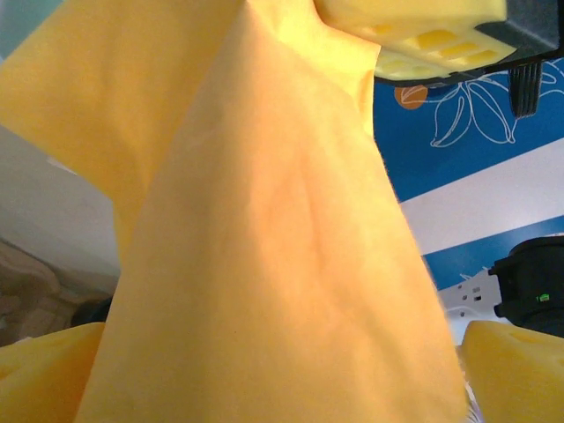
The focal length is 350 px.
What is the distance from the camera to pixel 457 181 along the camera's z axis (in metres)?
0.66

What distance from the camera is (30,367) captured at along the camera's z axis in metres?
0.07

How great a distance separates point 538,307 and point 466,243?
40.9cm

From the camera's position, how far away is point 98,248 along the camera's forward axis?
0.28 metres

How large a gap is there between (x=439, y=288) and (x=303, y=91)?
783 millimetres

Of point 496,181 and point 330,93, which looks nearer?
point 330,93

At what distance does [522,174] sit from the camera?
60.0 centimetres

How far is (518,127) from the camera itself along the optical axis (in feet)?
1.91

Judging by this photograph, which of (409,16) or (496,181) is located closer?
(409,16)

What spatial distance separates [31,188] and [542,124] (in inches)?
27.34

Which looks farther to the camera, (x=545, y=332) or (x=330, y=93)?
(x=545, y=332)

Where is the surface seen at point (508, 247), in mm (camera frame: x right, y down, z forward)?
(428, 68, 649)

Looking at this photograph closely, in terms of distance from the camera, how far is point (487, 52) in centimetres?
8.9

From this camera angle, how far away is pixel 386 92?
2.226 feet

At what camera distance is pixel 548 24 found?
84 millimetres

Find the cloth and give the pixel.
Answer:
(265, 248)

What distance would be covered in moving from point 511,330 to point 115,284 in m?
0.33

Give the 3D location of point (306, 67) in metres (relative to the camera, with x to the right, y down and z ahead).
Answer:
(0.005, -0.028, 0.068)
